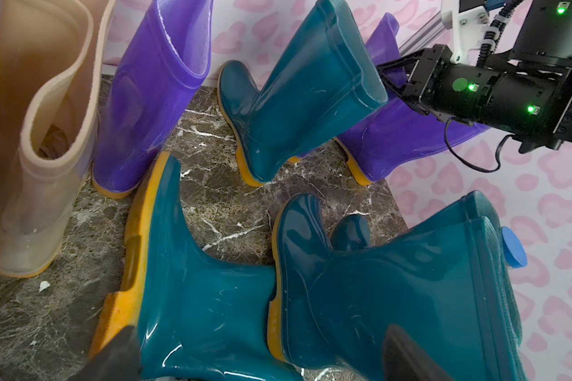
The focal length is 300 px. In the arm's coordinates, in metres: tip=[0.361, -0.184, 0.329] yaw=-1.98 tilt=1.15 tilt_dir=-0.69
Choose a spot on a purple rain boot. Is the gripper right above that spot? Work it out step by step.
Purple rain boot: at (162, 70)
Spot straight below the gripper: (98, 376)
Error right in the picture ≈ -0.041 m (measured in the arm's xy plane; from this camera angle, the point appears right of the landing spot)
Error up in the picture ≈ 0.160 m
Picture right, in the arm's axes = (cos(yaw), sin(yaw)) = (cos(-1.98), sin(-1.98)) = (-0.398, -0.917)
Picture up, in the arm's axes = (-sin(yaw), cos(yaw)) = (0.917, -0.398)
Move = error right × picture right + error up × picture up = -0.041 × (-0.398, -0.917) + 0.160 × (0.917, -0.398) = (0.163, -0.026) m
Target = tip + move = (0.361, -0.184) + (0.163, -0.026) = (0.524, -0.210) m
Length of the move = √(0.163² + (-0.026)²) = 0.165 m
Lined up (within 0.02 m)? 0.165 ≥ 0.02, so no
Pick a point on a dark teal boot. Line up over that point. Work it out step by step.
Dark teal boot: at (192, 300)
Spot straight below the gripper: (98, 376)
Error right in the picture ≈ 0.079 m
Error up in the picture ≈ 0.074 m
Picture right, in the arm's axes = (cos(yaw), sin(yaw)) = (cos(-1.98), sin(-1.98)) = (-0.398, -0.917)
Picture up, in the arm's axes = (-sin(yaw), cos(yaw)) = (0.917, -0.398)
Move = error right × picture right + error up × picture up = 0.079 × (-0.398, -0.917) + 0.074 × (0.917, -0.398) = (0.036, -0.102) m
Target = tip + move = (0.361, -0.184) + (0.036, -0.102) = (0.397, -0.286) m
Length of the move = √(0.036² + (-0.102)²) = 0.108 m
Lined up already (within 0.02 m)? 0.108 ≥ 0.02, so no
